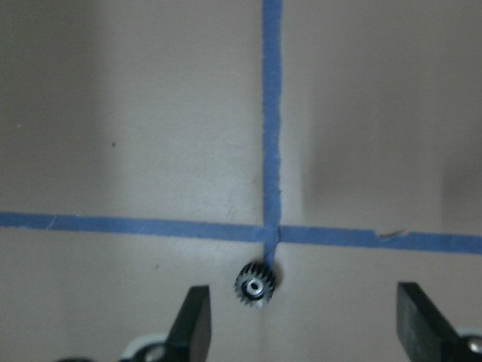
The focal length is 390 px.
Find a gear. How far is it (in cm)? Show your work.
Pixel: (255, 281)
Edge pixels: (246, 303), (265, 266)
Size in pixels = sqrt((265 - 246)^2 + (303 - 266)^2) = 42 px
Actual size: about 2.3 cm
Depth = focal length * actual size / size in pixels = 390 * 2.3 / 42 = 21.4 cm
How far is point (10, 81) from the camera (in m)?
0.230
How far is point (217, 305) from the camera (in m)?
0.233
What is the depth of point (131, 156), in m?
0.224
